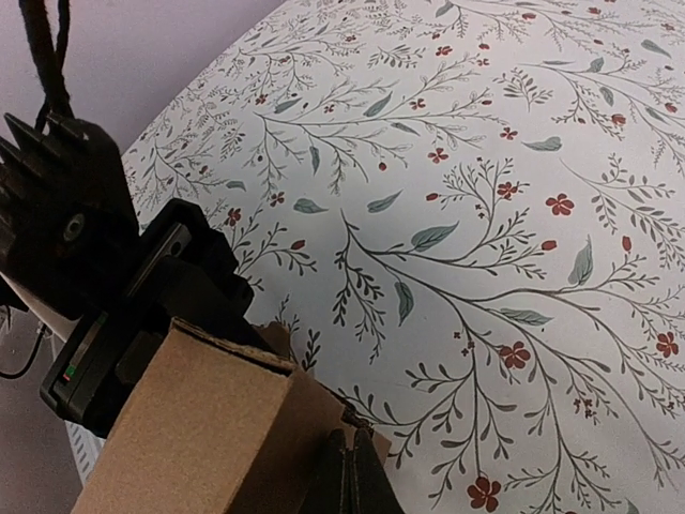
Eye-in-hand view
Does point (298, 450) lie farther from the camera than point (444, 236)?
no
I'm trying to tell which is farther from the camera, point (534, 187) or point (181, 418).
point (534, 187)
distance from point (189, 306) to point (87, 406)? (Unit: millimetres)
roughly 52 mm
Which is the far one, point (260, 296) or point (189, 306)?
point (260, 296)
Camera distance of point (87, 406)? (Unit: millimetres)
roughly 93 mm
